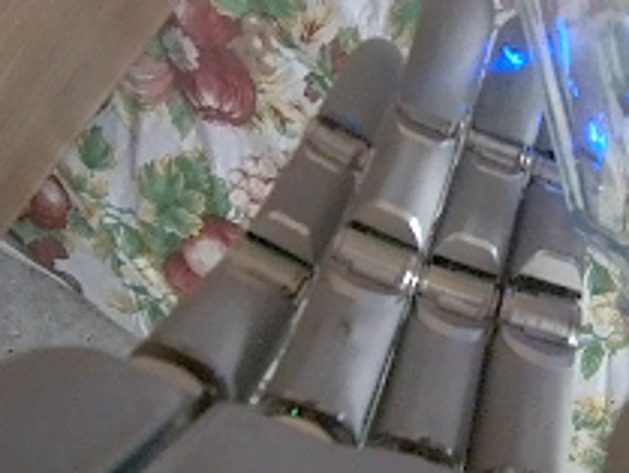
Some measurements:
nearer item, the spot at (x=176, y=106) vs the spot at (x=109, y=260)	the spot at (x=176, y=106)
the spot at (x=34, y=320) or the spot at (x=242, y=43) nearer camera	the spot at (x=242, y=43)
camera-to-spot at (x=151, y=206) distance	66.4 cm
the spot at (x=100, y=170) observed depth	66.6 cm
